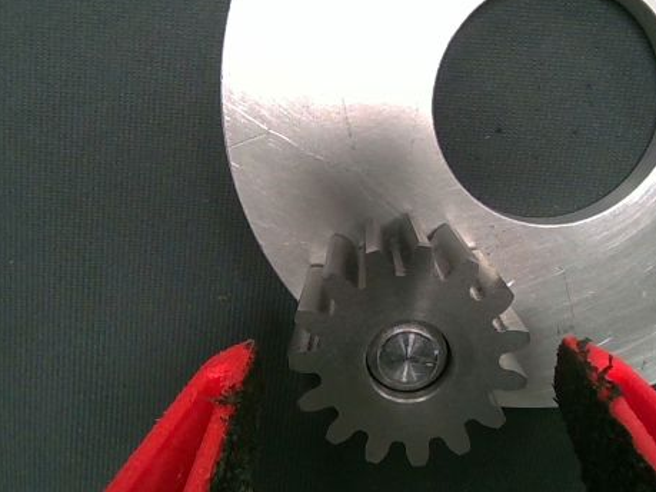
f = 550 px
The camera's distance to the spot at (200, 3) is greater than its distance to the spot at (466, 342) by 0.8 inches.
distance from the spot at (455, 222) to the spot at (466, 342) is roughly 1.3 inches
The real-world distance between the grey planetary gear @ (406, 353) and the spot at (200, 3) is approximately 3.2 inches.
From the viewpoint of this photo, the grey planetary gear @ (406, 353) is 3.7 inches away.
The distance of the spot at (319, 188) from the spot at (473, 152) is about 1.4 inches.
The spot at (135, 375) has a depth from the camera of 5.4 inches.
